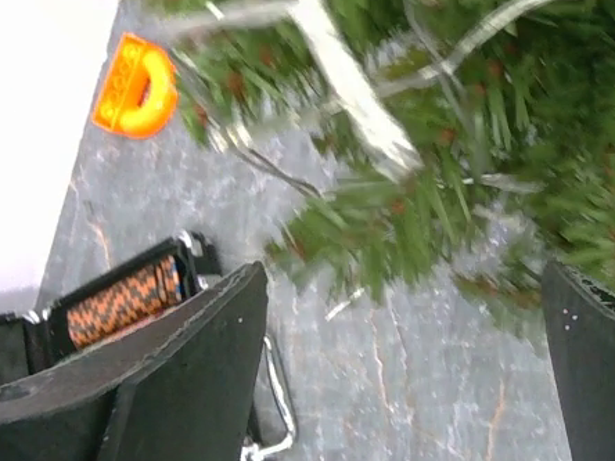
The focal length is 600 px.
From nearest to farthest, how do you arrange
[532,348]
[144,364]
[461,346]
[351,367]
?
[144,364] → [532,348] → [461,346] → [351,367]

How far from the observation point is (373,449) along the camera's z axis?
0.454 metres

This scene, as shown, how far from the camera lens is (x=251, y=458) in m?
0.483

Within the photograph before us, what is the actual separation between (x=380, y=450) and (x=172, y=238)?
0.252m

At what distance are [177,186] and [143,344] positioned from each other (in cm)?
51.5

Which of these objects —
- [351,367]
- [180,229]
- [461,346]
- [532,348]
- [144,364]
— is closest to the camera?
[144,364]

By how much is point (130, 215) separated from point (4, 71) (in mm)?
183

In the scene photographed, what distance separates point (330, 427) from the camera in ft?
1.569

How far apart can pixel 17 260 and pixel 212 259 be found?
26.2cm

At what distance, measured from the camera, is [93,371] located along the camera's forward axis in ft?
0.294

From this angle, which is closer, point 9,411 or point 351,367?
point 9,411

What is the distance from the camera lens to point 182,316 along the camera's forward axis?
11.4cm

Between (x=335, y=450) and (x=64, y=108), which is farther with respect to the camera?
(x=64, y=108)

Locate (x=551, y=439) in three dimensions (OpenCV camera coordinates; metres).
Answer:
(0.159, 0.137, 0.376)

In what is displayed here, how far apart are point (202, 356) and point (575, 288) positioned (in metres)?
0.073

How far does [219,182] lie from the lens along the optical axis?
571mm

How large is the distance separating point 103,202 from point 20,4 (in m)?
0.206

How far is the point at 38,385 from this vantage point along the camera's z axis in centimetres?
8.7

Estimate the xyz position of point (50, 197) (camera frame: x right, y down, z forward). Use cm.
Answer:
(-27.2, -3.7, 70.2)

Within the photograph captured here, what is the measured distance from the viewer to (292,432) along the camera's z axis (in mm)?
495

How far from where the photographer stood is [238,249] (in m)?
0.550

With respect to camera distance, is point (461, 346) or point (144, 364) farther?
point (461, 346)

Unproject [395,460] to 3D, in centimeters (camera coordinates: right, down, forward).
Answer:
(6.6, 16.8, 44.3)
